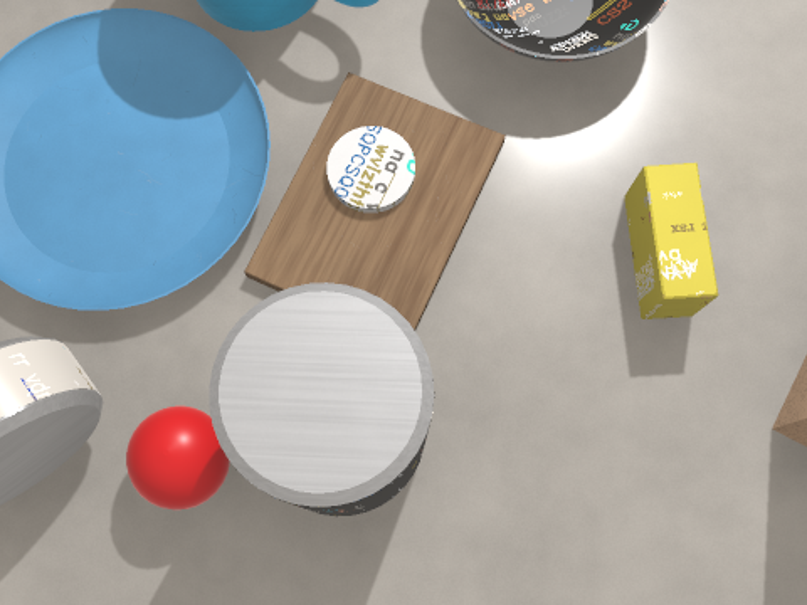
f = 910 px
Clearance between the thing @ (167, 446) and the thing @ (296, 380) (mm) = 10
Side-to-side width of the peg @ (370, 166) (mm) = 40
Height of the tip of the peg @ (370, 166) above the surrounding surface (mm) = 6
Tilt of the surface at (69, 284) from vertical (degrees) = 66
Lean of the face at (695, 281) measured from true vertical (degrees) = 90
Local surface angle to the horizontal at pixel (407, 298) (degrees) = 0
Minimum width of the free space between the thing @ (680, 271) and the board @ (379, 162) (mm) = 60
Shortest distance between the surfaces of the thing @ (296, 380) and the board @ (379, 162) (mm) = 8
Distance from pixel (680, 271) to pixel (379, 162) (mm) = 139
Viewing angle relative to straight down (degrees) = 15
